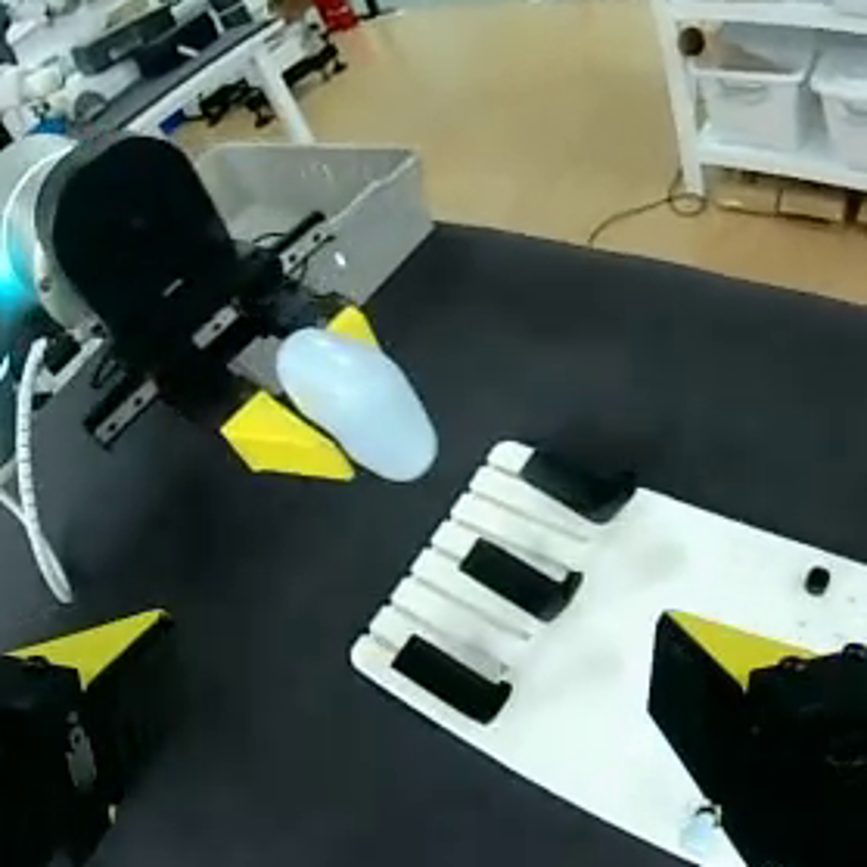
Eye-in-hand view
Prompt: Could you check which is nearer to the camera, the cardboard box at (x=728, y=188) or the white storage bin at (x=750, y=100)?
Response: white storage bin

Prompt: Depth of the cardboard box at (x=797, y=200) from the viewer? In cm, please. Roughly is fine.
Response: 147

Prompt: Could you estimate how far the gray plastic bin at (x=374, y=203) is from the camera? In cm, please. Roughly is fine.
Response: 50

